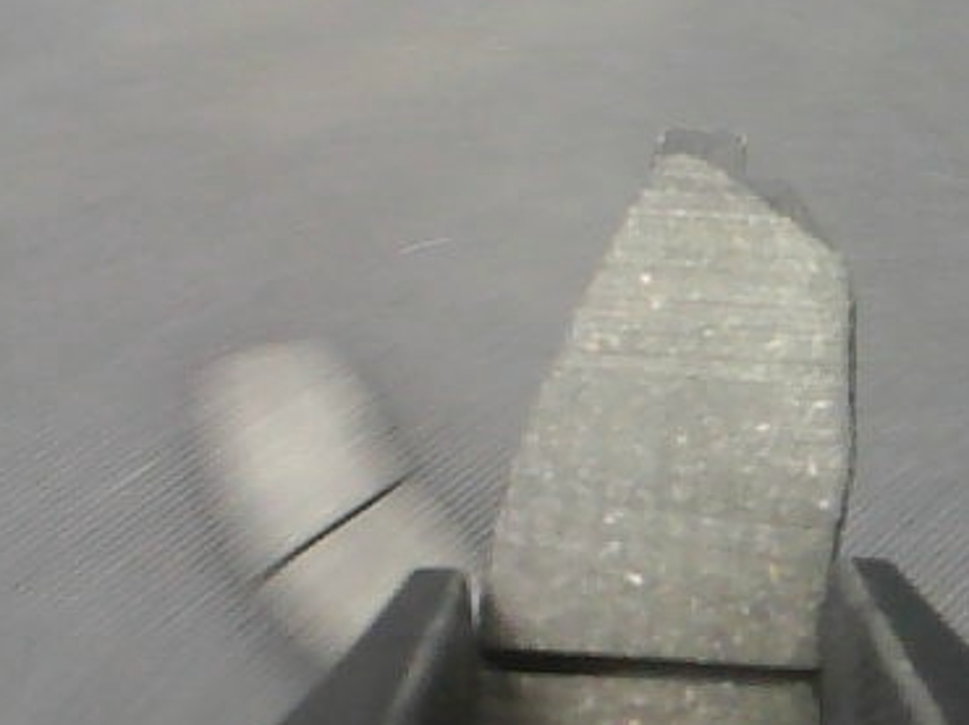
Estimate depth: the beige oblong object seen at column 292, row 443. about 315 millimetres
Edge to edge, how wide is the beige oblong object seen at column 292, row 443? about 43 millimetres
